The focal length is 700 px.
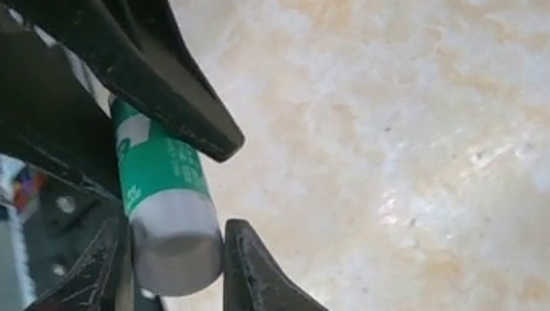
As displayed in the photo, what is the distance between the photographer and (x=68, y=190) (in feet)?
1.88

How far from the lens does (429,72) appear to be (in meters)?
0.42

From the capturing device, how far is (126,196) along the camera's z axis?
0.15 metres

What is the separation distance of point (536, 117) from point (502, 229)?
0.06 meters

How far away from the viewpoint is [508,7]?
401mm

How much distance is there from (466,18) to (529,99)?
0.07 meters

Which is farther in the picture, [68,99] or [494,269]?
[494,269]

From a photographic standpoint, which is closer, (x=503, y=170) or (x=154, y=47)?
(x=154, y=47)

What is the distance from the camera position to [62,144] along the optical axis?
0.502 ft

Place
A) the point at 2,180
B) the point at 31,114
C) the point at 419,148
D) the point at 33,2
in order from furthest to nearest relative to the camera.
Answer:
the point at 2,180, the point at 419,148, the point at 31,114, the point at 33,2

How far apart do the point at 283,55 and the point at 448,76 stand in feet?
0.41

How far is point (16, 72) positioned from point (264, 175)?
1.042 feet

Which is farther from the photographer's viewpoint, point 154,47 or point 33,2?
point 154,47

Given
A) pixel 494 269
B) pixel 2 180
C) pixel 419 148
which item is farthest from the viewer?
pixel 2 180

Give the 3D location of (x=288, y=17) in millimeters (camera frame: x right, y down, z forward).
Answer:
(9, -98, 500)

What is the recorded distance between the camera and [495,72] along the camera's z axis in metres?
0.39

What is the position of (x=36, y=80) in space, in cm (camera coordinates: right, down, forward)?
(-5.6, -1.8, 15.9)

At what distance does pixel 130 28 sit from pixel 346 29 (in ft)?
1.08

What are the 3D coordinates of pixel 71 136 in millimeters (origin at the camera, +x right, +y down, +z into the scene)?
(-47, -4, 157)

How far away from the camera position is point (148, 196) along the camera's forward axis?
0.471 ft

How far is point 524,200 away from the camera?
14.27 inches

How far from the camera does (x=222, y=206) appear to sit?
0.48m

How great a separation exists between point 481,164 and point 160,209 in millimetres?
275
